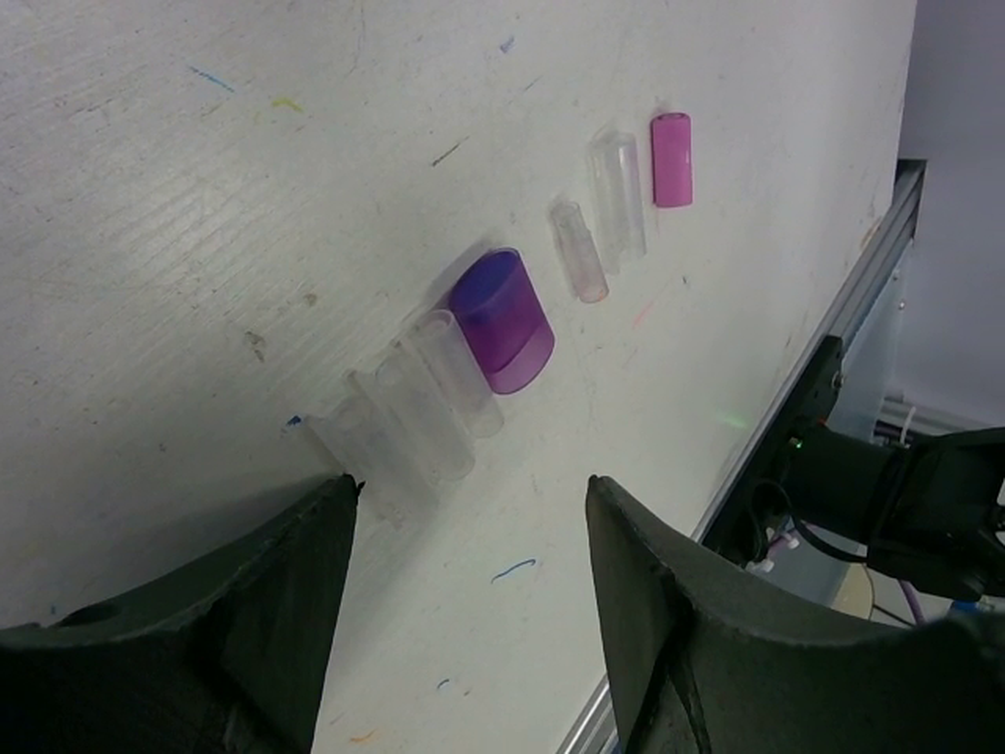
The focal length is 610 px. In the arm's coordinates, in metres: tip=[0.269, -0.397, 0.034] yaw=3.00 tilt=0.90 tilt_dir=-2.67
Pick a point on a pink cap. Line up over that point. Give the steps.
Pink cap: pixel (671, 126)
Where the gripper would land: (423, 453)
Offset right in the image ≈ 0.110 m
Offset up in the image ≈ 0.082 m
Image right, in the arm's axes = (cos(yaw), sin(yaw)) = (cos(3.00), sin(3.00)) = (-0.990, 0.141)
Image up, in the arm's axes = (-sin(yaw), cos(yaw)) = (-0.141, -0.990)
Move = offset right × image right + offset up × image up = 0.110 × (-0.990, 0.141) + 0.082 × (-0.141, -0.990) = (-0.120, -0.066) m
Target = tip + move = (0.269, -0.397) + (-0.120, -0.066) = (0.149, -0.463) m
Length of the move = √((-0.120)² + (-0.066)²) = 0.137 m
Lined up already (within 0.02 m)? 0.137 ≥ 0.02, so no
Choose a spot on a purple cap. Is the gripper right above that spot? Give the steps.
Purple cap: pixel (493, 299)
Where the gripper would land: (423, 453)
Offset right in the image ≈ 0.018 m
Offset up in the image ≈ 0.040 m
Image right, in the arm's axes = (cos(yaw), sin(yaw)) = (cos(3.00), sin(3.00)) = (-0.990, 0.141)
Image up, in the arm's axes = (-sin(yaw), cos(yaw)) = (-0.141, -0.990)
Move = offset right × image right + offset up × image up = 0.018 × (-0.990, 0.141) + 0.040 × (-0.141, -0.990) = (-0.023, -0.037) m
Target = tip + move = (0.269, -0.397) + (-0.023, -0.037) = (0.246, -0.434) m
Length of the move = √((-0.023)² + (-0.037)²) = 0.044 m
Lined up (within 0.02 m)? 0.044 ≥ 0.02, so no
